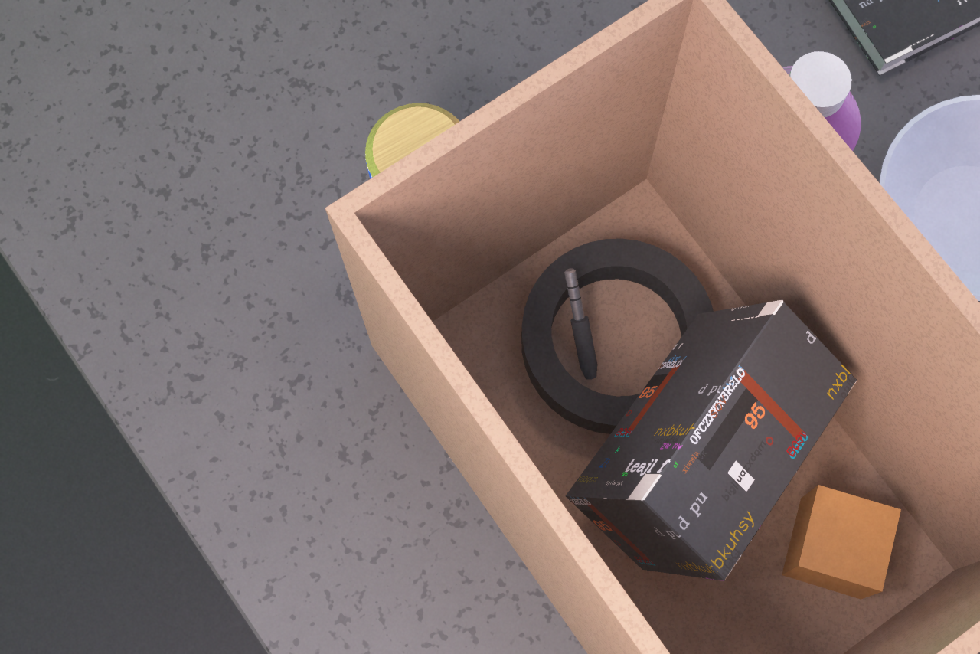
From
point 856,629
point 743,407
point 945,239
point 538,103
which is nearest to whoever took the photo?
point 538,103

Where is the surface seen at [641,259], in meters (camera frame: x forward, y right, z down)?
(0.784, 0.086, -0.038)

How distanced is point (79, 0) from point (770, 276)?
462mm

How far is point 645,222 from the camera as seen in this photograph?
2.676 feet

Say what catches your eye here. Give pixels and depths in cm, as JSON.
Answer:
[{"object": "block", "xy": [841, 542], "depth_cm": 71.8}, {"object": "plug", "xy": [581, 328], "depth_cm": 77.0}]

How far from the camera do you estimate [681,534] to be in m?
0.640

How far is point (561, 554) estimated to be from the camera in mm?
577

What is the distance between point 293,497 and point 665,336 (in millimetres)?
231

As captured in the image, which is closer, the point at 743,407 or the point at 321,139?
the point at 743,407

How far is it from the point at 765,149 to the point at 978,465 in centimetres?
17.9

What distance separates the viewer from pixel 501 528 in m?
0.762

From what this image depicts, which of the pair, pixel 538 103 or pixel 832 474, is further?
pixel 832 474

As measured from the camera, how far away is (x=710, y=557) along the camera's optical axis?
0.645 meters

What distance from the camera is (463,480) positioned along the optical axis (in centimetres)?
77.7

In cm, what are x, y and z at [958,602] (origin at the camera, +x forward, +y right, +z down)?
(62.8, 21.3, 12.5)

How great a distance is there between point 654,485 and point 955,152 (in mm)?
324

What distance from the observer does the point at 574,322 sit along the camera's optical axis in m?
0.771

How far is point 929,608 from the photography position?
26.68 inches
